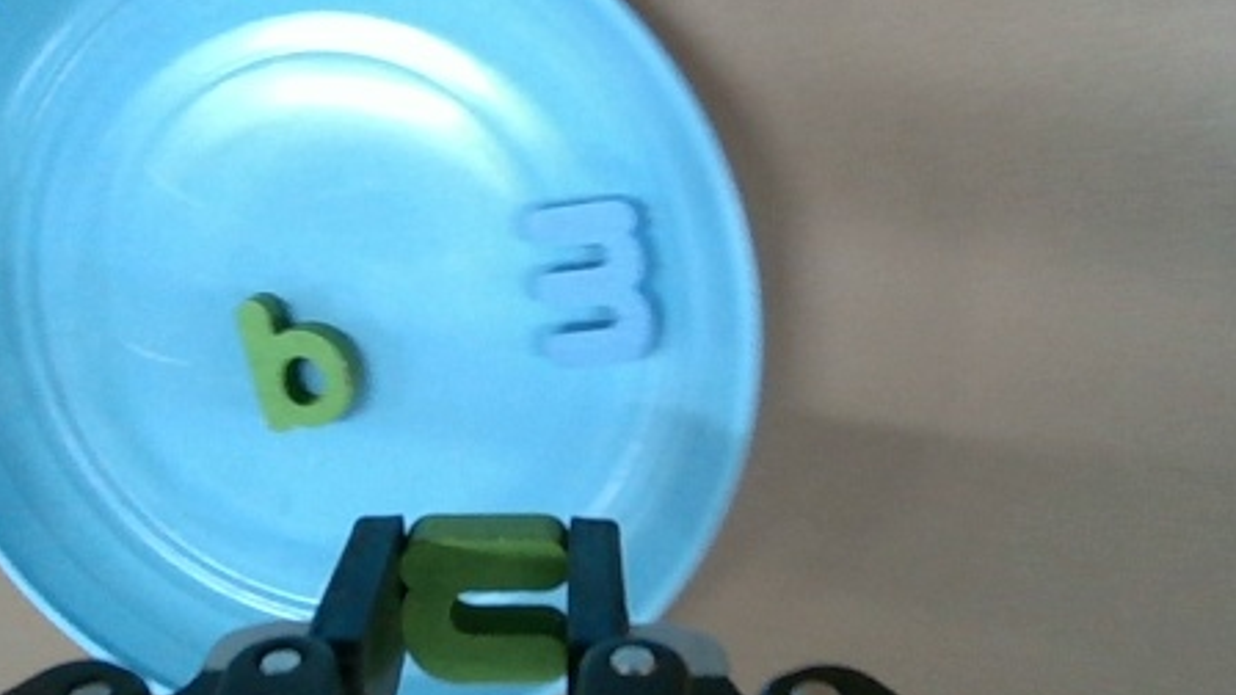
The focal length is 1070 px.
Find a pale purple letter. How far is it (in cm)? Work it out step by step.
Location: (594, 279)
Opposite edges: (581, 201), (601, 365)
Size in pixels = √((601 - 581)² + (365 - 201)²) = 165 px
Actual size ≈ 3.7 cm
Depth = focal length × actual size / size in pixels = 1070 × 3.7 / 165 = 24.0 cm
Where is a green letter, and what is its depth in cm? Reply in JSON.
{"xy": [481, 649], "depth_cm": 14.8}
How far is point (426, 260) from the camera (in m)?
0.247
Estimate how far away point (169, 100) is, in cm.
25.0
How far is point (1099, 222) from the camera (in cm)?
22.3
